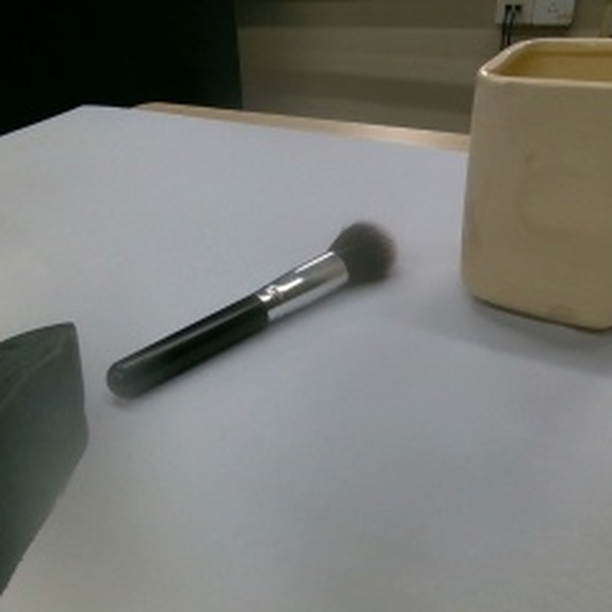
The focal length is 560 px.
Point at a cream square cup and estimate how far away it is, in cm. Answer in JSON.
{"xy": [585, 179], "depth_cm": 21.0}
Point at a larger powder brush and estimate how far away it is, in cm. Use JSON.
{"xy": [253, 312], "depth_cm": 26.6}
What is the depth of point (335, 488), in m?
0.19
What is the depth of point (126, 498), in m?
0.20
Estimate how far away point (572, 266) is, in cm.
23.0
